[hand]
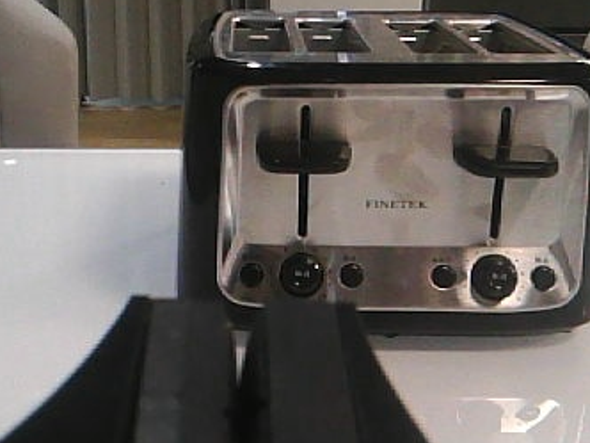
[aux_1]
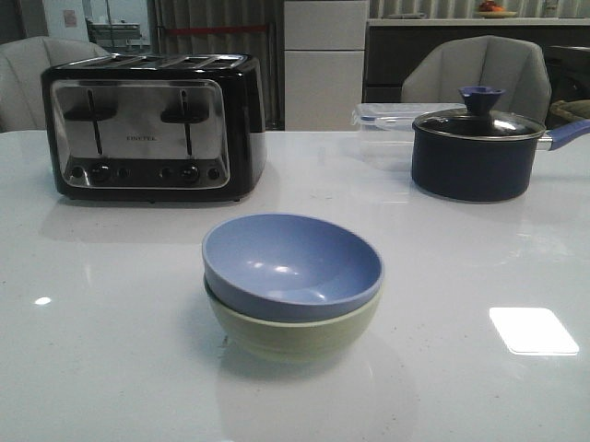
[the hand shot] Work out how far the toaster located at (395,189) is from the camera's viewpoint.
Approximately 51.6 cm
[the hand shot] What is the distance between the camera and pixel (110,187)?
Approximately 80.3 cm
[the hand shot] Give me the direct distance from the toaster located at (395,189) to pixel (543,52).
Approximately 13.2 cm
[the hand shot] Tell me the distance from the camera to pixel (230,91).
Approximately 48.9 cm
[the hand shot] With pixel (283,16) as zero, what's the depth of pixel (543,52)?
Approximately -12.5 cm
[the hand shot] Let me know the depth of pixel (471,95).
Approximately 49.4 cm
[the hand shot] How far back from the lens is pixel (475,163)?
Approximately 50.0 cm
